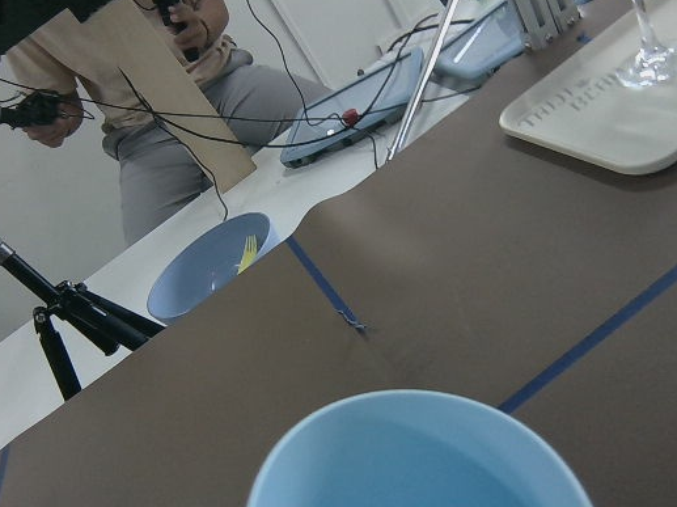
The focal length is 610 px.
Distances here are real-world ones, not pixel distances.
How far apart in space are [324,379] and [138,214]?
1127 millimetres

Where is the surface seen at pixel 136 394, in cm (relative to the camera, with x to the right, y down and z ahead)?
(-20.7, 14.6, 63.0)

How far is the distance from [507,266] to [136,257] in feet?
3.191

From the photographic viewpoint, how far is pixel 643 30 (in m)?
0.549

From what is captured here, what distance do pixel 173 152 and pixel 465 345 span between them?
1.283 meters

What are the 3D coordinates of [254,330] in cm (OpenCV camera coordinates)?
(-8.2, 7.6, 60.1)

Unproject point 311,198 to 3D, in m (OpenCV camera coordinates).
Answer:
(-0.046, -0.092, 1.026)

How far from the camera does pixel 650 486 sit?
0.289 m

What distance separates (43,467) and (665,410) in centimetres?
58.2

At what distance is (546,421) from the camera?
13.72 inches

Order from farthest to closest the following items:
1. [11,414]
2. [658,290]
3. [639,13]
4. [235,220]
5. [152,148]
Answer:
[152,148] → [11,414] → [235,220] → [639,13] → [658,290]

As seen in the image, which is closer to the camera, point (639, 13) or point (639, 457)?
point (639, 457)

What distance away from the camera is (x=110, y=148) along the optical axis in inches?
64.52

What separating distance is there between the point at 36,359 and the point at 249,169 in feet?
1.793

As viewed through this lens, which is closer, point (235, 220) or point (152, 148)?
point (235, 220)

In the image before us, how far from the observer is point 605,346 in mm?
365

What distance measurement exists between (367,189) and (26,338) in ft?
3.003

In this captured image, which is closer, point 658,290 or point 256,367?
point 658,290

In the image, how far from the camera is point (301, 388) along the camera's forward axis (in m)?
0.493

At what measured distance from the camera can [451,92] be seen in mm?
1027

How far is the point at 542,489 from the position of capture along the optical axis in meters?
0.173

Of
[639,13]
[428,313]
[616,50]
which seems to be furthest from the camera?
[616,50]

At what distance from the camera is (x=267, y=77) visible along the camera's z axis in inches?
60.99
